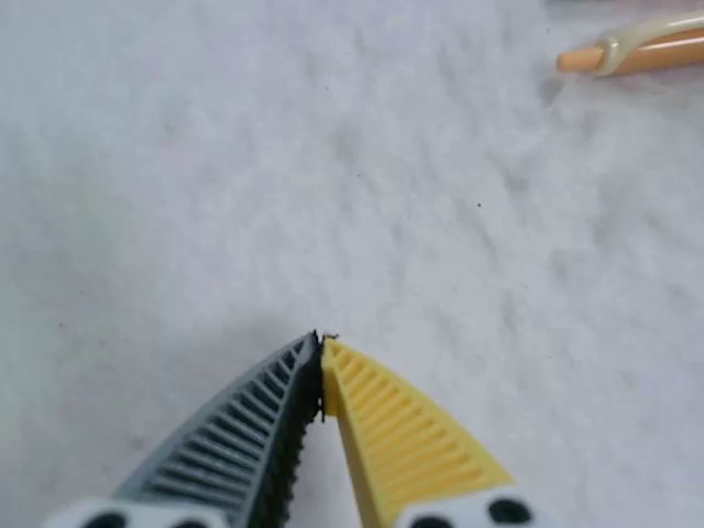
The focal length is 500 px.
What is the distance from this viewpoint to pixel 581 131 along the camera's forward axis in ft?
0.475

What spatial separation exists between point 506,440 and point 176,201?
11.8 centimetres

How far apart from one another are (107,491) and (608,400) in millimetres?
137

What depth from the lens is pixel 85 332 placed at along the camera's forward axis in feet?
0.490

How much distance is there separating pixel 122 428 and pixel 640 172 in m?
0.164

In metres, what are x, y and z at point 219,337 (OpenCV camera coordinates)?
(-0.038, 0.021, 0.144)

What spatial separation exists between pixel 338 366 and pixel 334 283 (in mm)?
35

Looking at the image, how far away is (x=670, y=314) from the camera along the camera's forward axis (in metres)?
0.131

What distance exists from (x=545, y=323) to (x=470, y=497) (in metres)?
0.069

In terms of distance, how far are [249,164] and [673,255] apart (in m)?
0.124

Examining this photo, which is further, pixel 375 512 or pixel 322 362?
pixel 322 362

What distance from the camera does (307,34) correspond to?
0.162 meters

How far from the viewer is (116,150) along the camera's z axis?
0.163 meters

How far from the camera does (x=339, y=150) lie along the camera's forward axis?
15.2cm

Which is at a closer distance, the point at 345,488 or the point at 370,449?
the point at 370,449

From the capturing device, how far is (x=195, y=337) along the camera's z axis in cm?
14.5

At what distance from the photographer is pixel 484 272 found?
0.139m

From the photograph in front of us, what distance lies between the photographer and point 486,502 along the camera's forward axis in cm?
7.6

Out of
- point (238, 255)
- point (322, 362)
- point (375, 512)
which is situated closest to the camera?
point (375, 512)

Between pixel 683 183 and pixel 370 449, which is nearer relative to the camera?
pixel 370 449

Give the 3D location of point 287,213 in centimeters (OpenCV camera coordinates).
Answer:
(-1.9, -1.5, 14.9)

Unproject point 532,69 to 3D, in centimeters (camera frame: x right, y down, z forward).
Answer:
(5.5, -5.8, 15.1)

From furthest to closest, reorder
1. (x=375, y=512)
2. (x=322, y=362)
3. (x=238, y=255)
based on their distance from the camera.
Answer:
(x=238, y=255) > (x=322, y=362) > (x=375, y=512)
